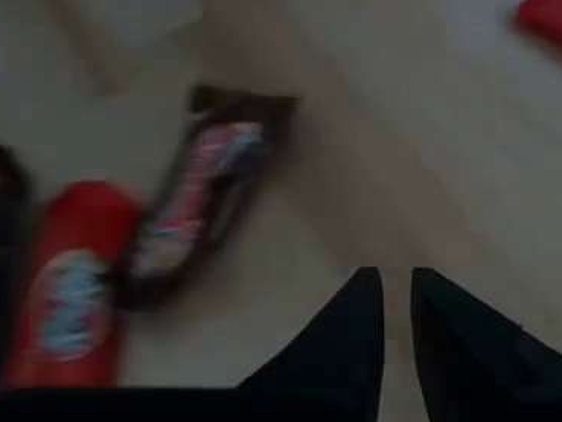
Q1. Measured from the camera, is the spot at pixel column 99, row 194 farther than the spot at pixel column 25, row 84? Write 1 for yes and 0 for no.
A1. 0

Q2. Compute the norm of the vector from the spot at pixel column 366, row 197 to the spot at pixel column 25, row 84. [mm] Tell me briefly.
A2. Best guess: 159 millimeters.

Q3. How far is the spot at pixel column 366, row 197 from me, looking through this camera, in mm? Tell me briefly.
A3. Estimated at 189 millimeters.

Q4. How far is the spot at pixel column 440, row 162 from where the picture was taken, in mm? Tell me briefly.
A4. Estimated at 194 millimeters.

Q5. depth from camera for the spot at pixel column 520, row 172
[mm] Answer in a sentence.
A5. The camera is 187 millimeters from the spot at pixel column 520, row 172.

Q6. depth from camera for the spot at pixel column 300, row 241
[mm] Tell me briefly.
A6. Close to 182 millimeters.

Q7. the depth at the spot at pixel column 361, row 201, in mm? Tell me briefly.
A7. About 188 millimeters from the camera.

